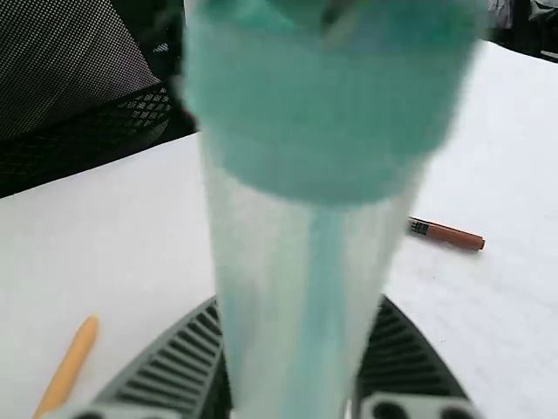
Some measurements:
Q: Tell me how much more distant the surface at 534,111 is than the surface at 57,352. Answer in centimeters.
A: The surface at 534,111 sits 21.6 centimeters further back.
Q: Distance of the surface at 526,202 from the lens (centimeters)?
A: Around 35.2 centimeters.
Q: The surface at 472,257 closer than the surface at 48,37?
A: Yes
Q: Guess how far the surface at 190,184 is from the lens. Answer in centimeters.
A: 40.7 centimeters, roughly.
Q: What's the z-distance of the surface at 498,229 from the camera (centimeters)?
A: Around 32.7 centimeters.
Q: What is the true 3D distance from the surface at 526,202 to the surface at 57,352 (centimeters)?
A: Straight line: 39.2 centimeters.
